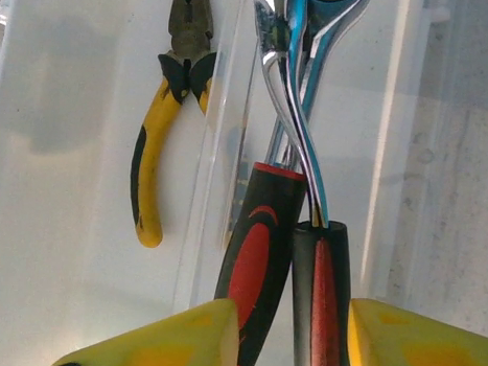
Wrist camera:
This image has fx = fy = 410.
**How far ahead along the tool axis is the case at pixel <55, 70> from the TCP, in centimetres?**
10.5 centimetres

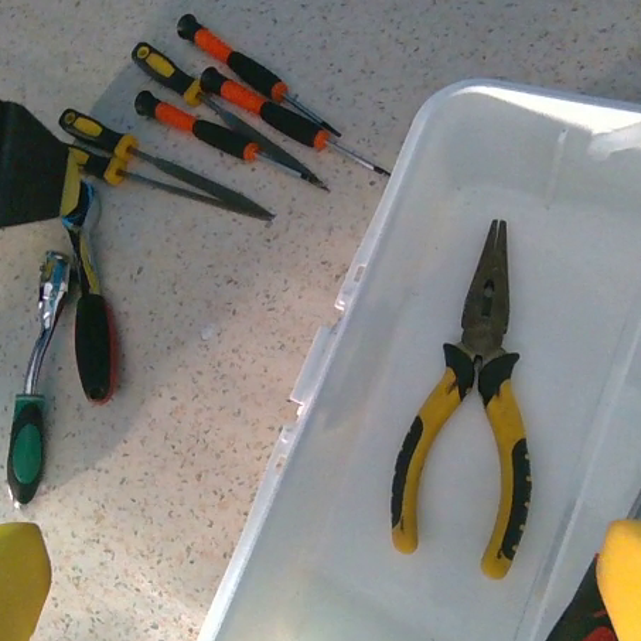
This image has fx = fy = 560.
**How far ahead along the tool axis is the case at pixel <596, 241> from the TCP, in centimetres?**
18.8 centimetres

